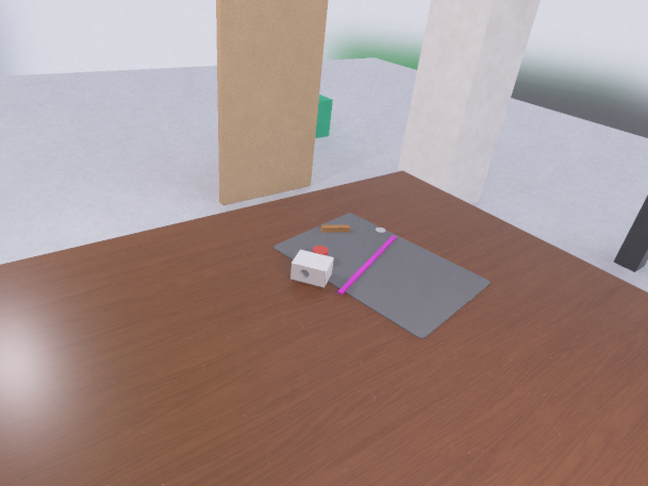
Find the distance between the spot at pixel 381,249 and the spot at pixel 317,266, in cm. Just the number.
19.5

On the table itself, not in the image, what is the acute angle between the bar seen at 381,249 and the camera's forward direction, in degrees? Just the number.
26

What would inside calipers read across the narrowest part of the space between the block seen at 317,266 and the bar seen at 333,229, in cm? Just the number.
14.7

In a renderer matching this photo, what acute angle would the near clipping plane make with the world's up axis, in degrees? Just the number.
31

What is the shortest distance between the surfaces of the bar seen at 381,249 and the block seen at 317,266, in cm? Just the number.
2.7

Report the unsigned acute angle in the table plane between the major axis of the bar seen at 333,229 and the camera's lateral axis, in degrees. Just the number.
11

